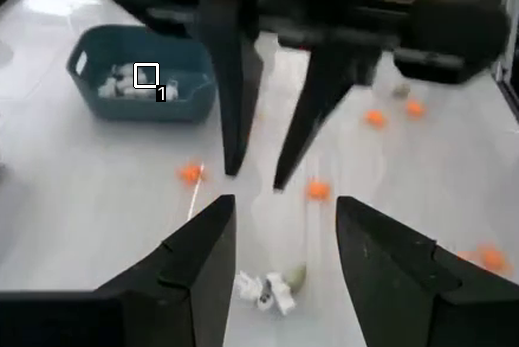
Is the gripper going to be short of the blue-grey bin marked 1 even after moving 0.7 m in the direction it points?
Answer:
no
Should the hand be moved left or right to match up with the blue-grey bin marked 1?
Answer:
left
